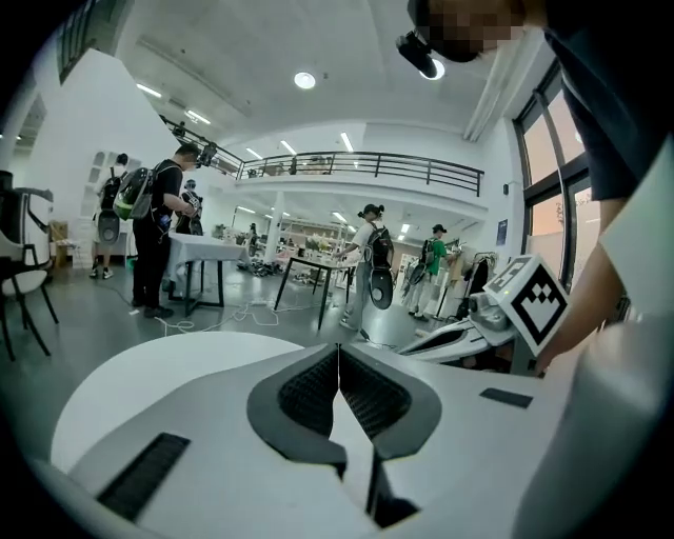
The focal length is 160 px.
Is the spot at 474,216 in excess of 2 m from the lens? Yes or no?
yes
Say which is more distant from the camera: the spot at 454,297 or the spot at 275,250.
the spot at 275,250
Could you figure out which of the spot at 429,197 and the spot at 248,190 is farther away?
the spot at 248,190
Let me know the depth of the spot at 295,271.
5.08 m
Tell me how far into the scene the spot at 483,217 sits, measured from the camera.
3.28 m
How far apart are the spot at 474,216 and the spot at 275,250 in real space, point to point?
6.08 m
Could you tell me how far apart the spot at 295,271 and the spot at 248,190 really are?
3.96 m
